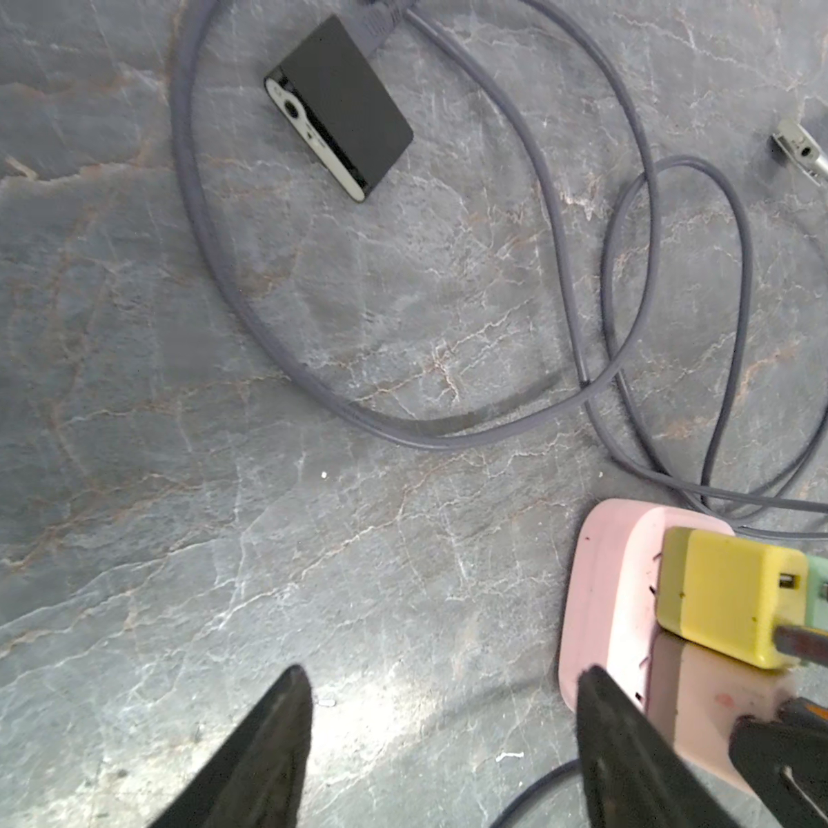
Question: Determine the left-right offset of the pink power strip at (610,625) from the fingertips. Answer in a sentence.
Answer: For the fingers to line up with the pink power strip at (610,625), the hand should shift 2.7 in right.

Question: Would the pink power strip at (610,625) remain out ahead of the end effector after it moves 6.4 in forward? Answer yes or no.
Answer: No.

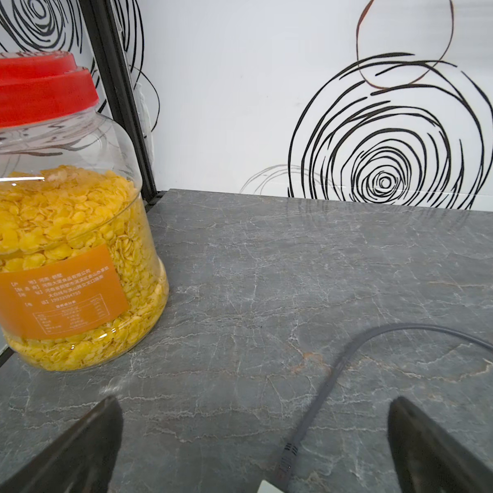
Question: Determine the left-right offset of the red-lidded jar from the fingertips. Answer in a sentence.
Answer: For the fingers to line up with the red-lidded jar, the hand should shift 5.7 in left.

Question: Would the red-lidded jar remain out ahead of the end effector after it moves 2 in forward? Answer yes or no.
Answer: Yes.

